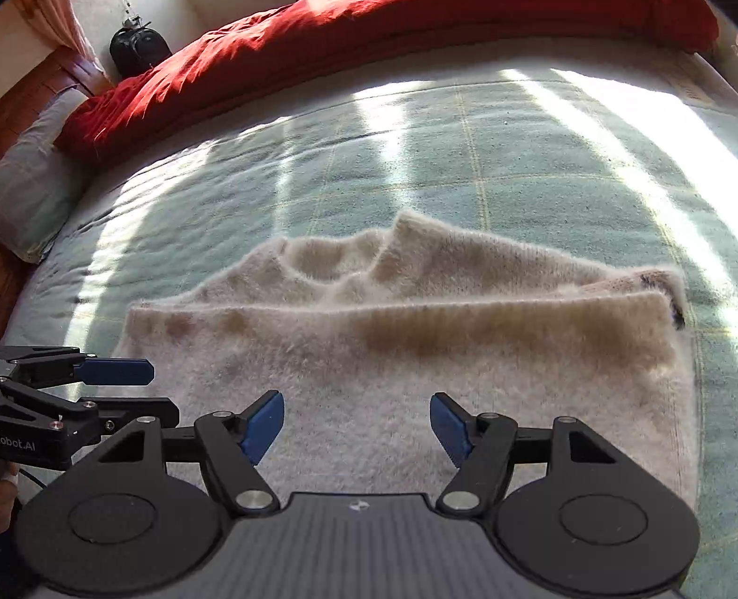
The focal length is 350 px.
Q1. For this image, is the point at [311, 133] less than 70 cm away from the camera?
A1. Yes.

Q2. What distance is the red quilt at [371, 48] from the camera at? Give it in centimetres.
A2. Approximately 52.0 cm.

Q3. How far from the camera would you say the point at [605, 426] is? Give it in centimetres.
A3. It's 14.1 cm away.

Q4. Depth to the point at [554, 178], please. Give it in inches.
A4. Close to 10.9 in.

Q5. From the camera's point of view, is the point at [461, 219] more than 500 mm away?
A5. No.

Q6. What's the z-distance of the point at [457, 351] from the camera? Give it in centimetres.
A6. Looks like 18.7 cm.

